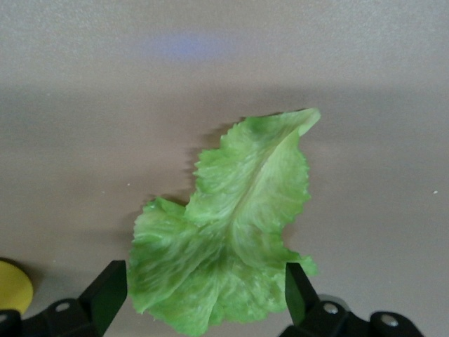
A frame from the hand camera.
Compute the displacement from the fingertips to the lettuce leaf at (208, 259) in the end-effector frame. [centimeters]
0.1 to the left, then 0.3 up, then 0.6 forward
